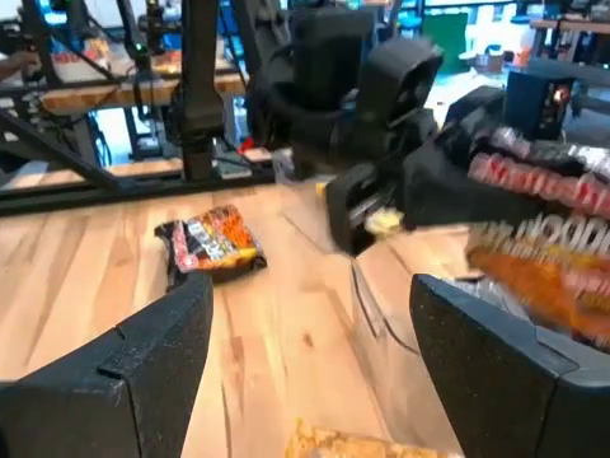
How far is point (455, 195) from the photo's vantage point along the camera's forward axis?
265mm

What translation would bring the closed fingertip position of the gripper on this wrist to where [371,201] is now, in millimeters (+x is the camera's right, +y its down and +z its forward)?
(39, -36, 161)

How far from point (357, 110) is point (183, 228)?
30.3cm

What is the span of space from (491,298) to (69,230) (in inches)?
21.99

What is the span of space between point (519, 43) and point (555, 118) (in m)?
1.415

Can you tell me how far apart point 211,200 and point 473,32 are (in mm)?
4762

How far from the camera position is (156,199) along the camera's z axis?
0.682 m

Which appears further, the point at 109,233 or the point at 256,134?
the point at 109,233

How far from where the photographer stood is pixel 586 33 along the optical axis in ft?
10.680

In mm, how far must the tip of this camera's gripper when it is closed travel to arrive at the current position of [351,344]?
295

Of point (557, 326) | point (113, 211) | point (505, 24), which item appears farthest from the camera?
point (505, 24)

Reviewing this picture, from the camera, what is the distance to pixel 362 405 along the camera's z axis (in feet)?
1.084

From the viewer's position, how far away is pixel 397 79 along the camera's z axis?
267 millimetres

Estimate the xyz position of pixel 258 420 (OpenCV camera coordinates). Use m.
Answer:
(-0.036, 0.148, 0.320)

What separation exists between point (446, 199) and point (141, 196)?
21.68 inches

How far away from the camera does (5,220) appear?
2.051 ft

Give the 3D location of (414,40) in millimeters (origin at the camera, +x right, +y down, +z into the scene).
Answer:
(73, -127, 281)

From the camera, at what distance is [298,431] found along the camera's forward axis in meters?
0.275

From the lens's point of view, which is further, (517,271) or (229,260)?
(229,260)

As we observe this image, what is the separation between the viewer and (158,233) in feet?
1.753

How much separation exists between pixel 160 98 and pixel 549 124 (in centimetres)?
303.1

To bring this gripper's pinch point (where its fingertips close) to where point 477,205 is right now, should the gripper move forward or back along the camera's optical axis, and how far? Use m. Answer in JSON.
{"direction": "forward", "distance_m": 0.151}

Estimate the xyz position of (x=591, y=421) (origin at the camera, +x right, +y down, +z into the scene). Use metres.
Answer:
(0.037, 0.025, 0.056)

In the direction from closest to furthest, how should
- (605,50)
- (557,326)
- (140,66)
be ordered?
(557,326) → (140,66) → (605,50)

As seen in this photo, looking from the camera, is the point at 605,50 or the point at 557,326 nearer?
the point at 557,326

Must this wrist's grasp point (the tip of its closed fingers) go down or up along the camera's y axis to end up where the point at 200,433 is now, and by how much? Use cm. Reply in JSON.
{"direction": "down", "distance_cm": 13.7}

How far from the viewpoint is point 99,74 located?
1700 mm
